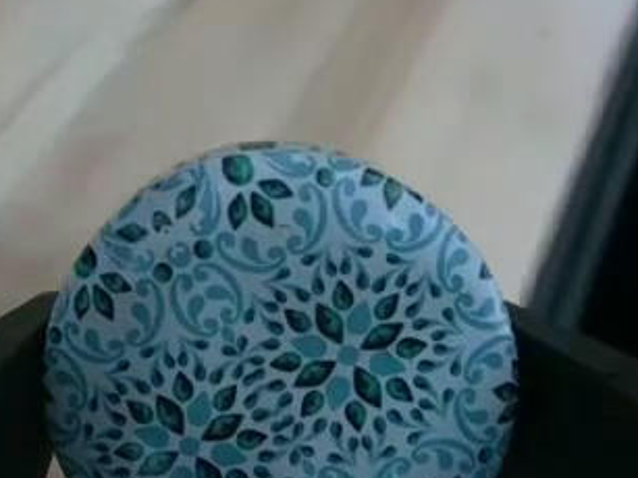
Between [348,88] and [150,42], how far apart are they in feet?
0.211

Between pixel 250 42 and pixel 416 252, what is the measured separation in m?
0.124

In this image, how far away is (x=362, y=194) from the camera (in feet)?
0.277

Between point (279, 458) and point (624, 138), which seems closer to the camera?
point (279, 458)

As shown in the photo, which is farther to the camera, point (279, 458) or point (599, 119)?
point (599, 119)

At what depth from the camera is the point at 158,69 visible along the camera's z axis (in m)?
0.174

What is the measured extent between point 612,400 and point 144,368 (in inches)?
2.10

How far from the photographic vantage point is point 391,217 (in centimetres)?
8.5

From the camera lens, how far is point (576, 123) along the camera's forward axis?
267 mm

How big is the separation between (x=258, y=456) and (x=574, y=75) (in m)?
0.230

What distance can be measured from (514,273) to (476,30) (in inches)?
3.39

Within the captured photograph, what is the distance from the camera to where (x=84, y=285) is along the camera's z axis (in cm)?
8.3

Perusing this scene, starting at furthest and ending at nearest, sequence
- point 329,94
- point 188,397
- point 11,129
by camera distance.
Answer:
point 329,94, point 11,129, point 188,397

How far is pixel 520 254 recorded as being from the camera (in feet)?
0.783

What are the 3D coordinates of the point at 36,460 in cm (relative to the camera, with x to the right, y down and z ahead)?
(-3.8, 3.0, 8.7)

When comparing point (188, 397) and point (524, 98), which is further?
point (524, 98)

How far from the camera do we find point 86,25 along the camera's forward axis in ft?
0.537

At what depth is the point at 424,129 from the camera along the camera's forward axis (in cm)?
22.4

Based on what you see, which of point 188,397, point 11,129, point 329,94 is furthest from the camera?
point 329,94

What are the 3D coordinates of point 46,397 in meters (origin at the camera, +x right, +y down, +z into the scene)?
(-0.036, 0.021, 0.086)

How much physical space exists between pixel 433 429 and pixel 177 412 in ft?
0.106

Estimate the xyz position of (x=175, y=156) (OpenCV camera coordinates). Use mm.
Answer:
(-38, -22, 173)

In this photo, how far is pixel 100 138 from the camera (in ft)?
0.531
